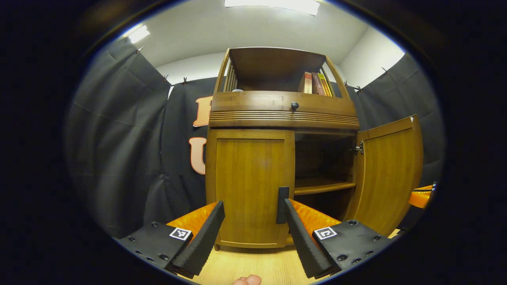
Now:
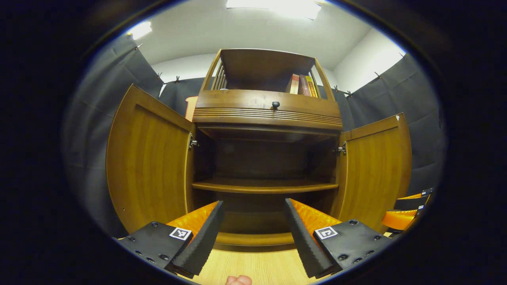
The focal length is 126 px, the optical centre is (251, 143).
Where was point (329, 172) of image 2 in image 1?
[346, 170]
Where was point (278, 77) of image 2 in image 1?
[290, 75]
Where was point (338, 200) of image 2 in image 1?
[355, 199]
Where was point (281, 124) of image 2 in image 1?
[301, 126]
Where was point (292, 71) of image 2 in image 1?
[304, 69]
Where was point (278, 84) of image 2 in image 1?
[291, 83]
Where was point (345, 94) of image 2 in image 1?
[355, 89]
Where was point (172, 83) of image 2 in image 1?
[179, 84]
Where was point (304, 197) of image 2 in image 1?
[321, 196]
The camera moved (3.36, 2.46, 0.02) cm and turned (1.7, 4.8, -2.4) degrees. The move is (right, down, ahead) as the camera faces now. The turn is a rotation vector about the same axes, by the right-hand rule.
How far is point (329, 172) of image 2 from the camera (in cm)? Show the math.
Same point in image 1: (346, 170)
Lens distortion: too large to triangulate
Depth: about 45.5 cm
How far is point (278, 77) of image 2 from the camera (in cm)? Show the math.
Same point in image 1: (290, 75)
Lens distortion: too large to triangulate
Depth: about 78.8 cm
